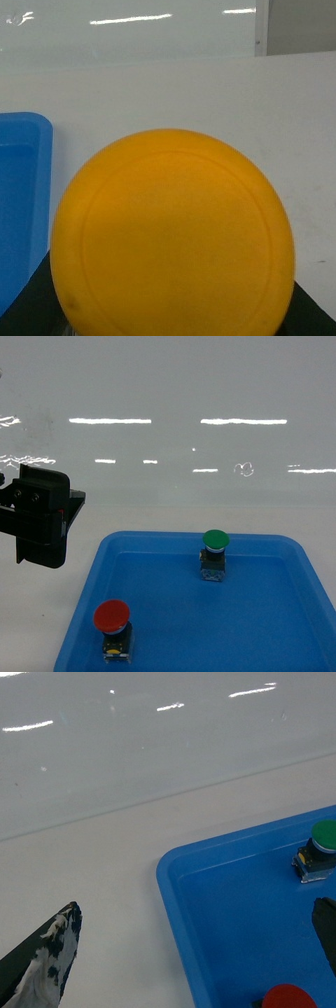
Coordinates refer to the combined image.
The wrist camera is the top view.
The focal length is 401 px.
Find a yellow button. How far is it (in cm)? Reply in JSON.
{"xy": [173, 240], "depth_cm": 6.5}
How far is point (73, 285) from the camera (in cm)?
6.3
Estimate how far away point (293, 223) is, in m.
0.380
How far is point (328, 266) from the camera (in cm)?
34.6
